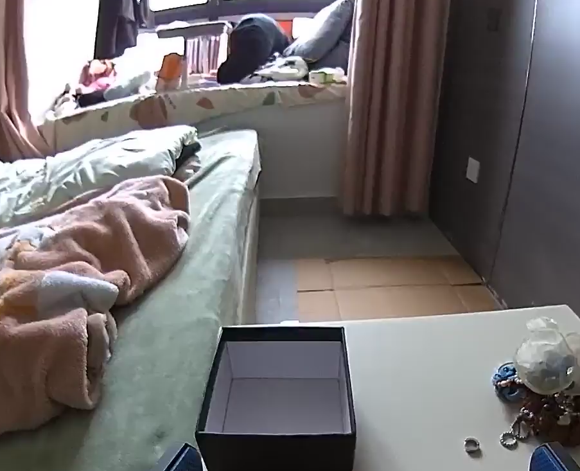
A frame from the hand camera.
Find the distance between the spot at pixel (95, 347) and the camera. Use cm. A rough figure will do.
The spot at pixel (95, 347) lies at roughly 34 cm from the camera.
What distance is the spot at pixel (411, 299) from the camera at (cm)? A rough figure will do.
The spot at pixel (411, 299) appears at a camera distance of 125 cm.
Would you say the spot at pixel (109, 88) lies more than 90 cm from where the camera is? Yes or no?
yes
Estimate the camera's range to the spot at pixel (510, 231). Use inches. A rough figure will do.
Measured from the camera, the spot at pixel (510, 231) is 45 in away.
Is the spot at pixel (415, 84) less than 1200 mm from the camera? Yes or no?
no
